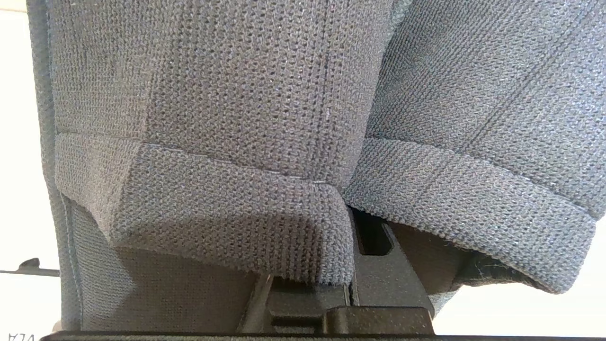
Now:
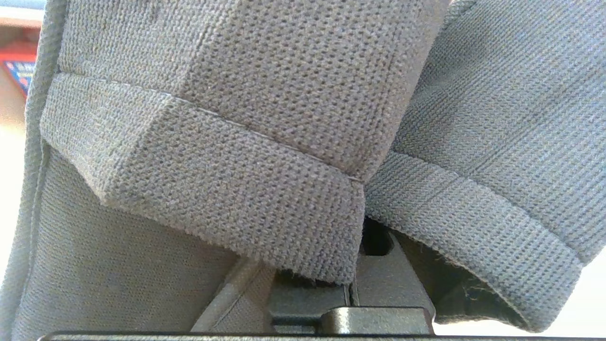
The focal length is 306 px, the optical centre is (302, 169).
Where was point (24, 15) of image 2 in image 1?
out of view
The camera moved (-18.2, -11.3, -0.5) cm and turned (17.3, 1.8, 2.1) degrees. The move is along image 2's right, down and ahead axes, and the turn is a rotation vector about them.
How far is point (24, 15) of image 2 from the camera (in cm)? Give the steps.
In image 1: out of view, so can't triangulate
Depth ≈ 54.1 cm
